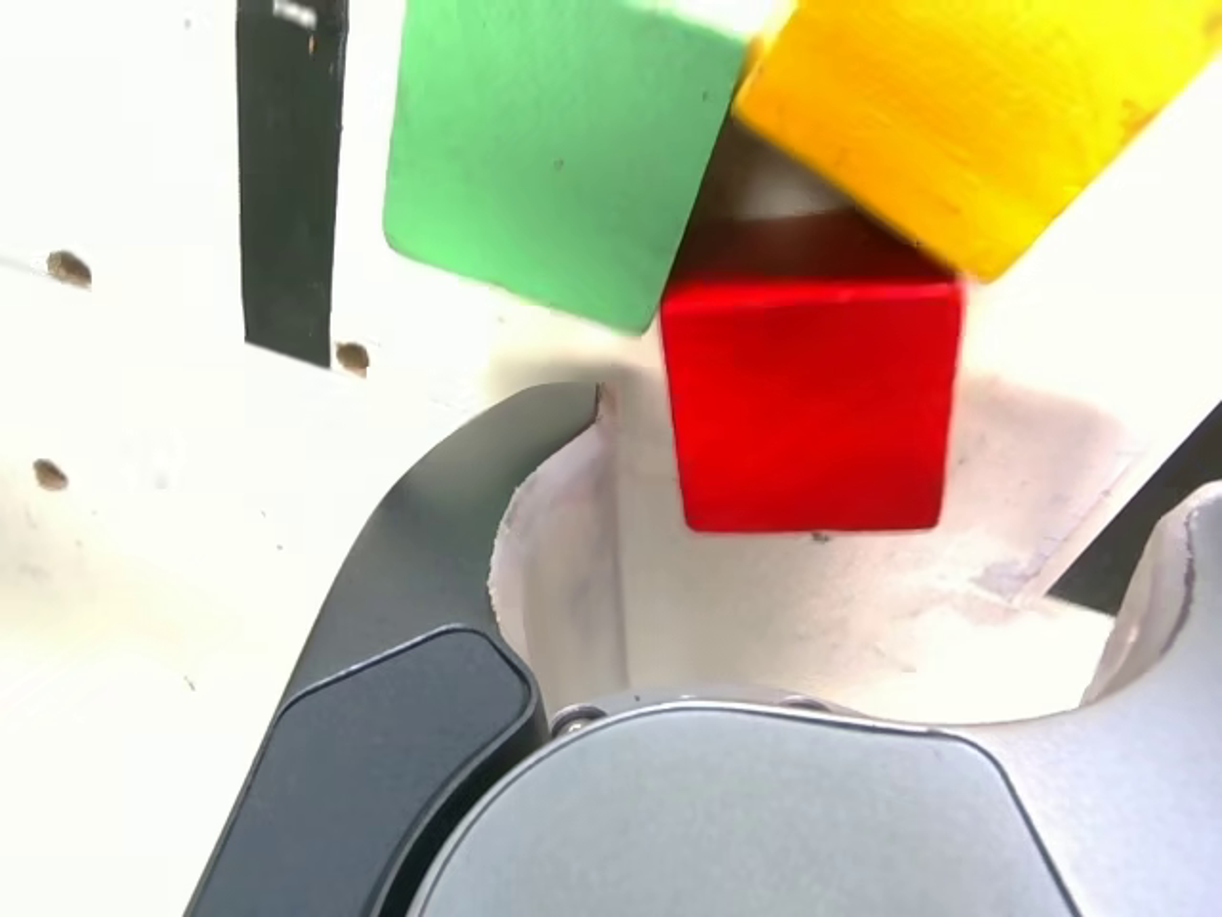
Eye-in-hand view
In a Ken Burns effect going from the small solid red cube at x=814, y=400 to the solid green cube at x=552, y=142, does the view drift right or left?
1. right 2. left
2. left
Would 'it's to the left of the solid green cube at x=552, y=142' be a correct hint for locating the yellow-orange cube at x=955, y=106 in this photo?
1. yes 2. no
2. no
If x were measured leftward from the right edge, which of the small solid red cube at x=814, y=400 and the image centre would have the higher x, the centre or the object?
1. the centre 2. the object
1. the centre
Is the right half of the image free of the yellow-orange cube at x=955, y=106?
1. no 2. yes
1. no
